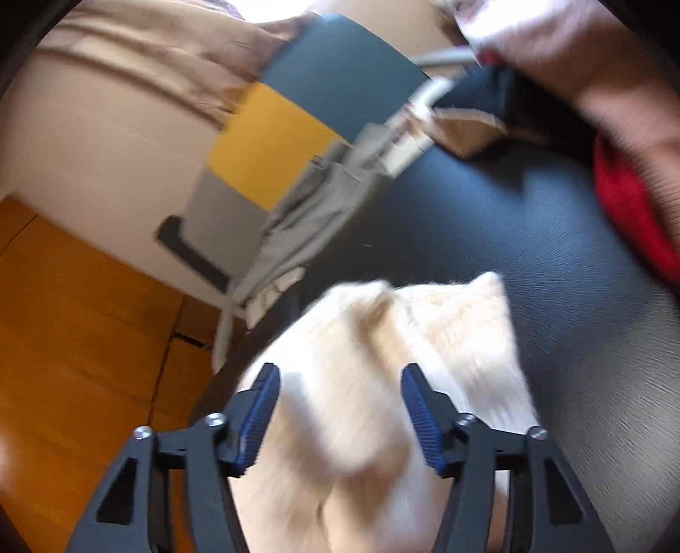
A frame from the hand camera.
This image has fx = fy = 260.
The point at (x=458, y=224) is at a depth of 21 cm.
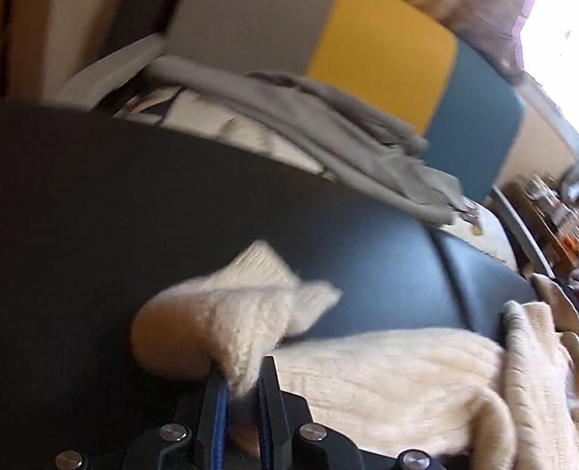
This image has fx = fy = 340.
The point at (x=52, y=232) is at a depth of 21 cm.
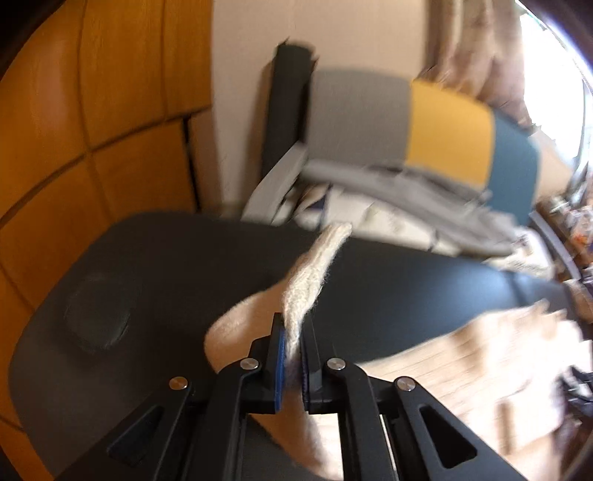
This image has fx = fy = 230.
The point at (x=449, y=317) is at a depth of 24 cm.
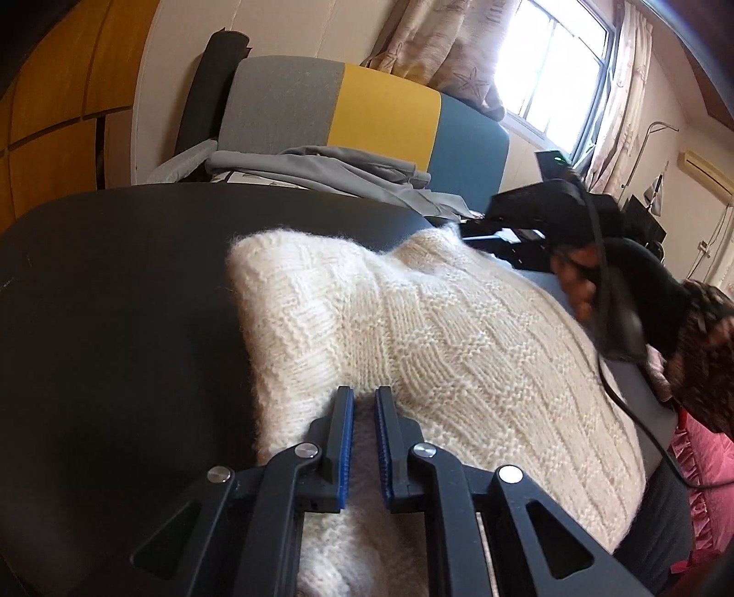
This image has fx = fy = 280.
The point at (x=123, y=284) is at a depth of 18 cm.
